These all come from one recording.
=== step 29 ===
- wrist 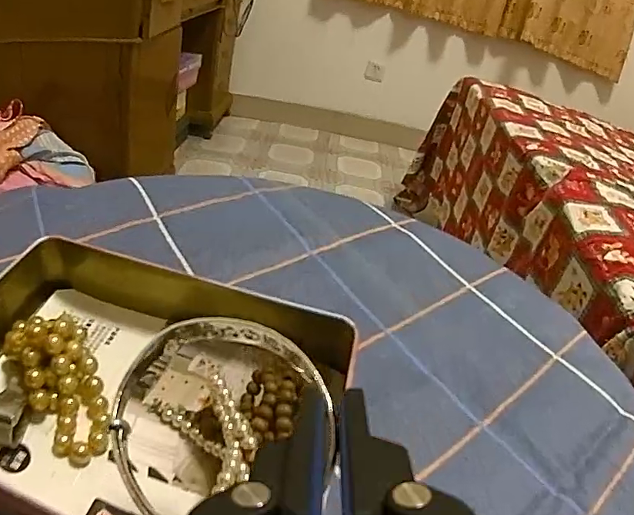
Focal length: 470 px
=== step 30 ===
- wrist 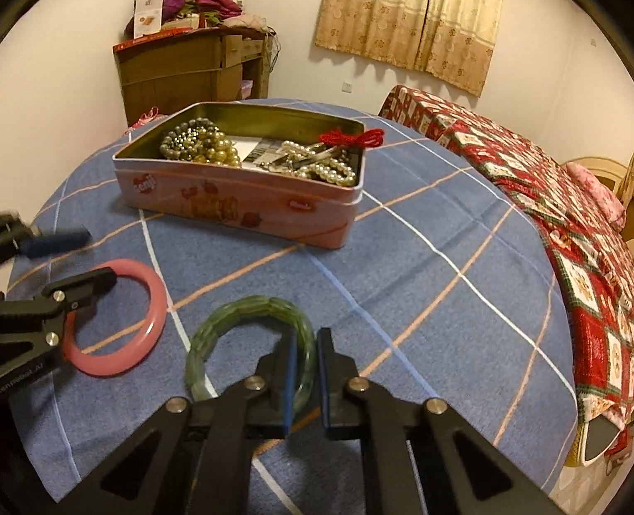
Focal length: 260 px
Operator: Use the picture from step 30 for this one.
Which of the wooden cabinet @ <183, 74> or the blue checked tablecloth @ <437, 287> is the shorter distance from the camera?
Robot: blue checked tablecloth
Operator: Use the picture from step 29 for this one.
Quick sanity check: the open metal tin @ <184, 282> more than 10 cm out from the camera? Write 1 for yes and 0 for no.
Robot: 1
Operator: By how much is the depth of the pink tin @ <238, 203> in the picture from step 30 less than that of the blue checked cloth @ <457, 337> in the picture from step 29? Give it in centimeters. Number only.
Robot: 15.8
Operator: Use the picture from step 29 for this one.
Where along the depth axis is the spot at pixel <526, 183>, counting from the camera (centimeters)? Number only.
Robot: 77.2
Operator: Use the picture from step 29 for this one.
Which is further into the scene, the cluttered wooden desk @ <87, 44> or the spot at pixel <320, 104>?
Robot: spot at pixel <320, 104>
